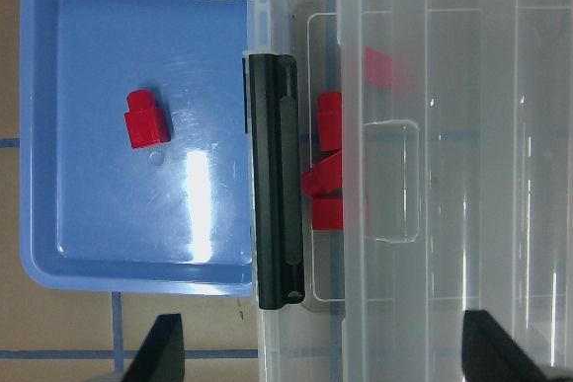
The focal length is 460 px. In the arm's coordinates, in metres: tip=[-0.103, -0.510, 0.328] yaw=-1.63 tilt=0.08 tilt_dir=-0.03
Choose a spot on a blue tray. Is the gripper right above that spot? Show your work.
Blue tray: at (75, 214)
Where the gripper would land: (304, 231)
Gap right in the picture ≈ -0.243 m
Gap up in the picture ≈ -0.009 m, ignoring height (the point only appears above the landing spot because of the viewpoint)
Picture right, in the arm's axes = (cos(yaw), sin(yaw)) = (cos(-1.63), sin(-1.63)) = (-0.059, -0.998)
Picture up, in the arm's axes = (-sin(yaw), cos(yaw)) = (0.998, -0.059)
Move = gap right × picture right + gap up × picture up = -0.243 × (-0.059, -0.998) + (-0.009) × (0.998, -0.059) = (0.005, 0.243) m
Target = tip + move = (-0.103, -0.510) + (0.005, 0.243) = (-0.098, -0.267) m
Length of the move = √(0.005² + 0.243²) = 0.243 m
Lined up (within 0.02 m)? 0.243 ≥ 0.02, so no
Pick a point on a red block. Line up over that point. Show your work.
Red block: at (144, 118)
Where the gripper would land: (304, 231)
Gap right in the picture ≈ -0.157 m
Gap up in the picture ≈ 0.091 m
Picture right, in the arm's axes = (cos(yaw), sin(yaw)) = (cos(-1.63), sin(-1.63)) = (-0.059, -0.998)
Picture up, in the arm's axes = (-sin(yaw), cos(yaw)) = (0.998, -0.059)
Move = gap right × picture right + gap up × picture up = -0.157 × (-0.059, -0.998) + 0.091 × (0.998, -0.059) = (0.100, 0.151) m
Target = tip + move = (-0.103, -0.510) + (0.100, 0.151) = (-0.003, -0.359) m
Length of the move = √(0.100² + 0.151²) = 0.181 m
Lined up before moving (within 0.02 m)? 0.181 ≥ 0.02, so no
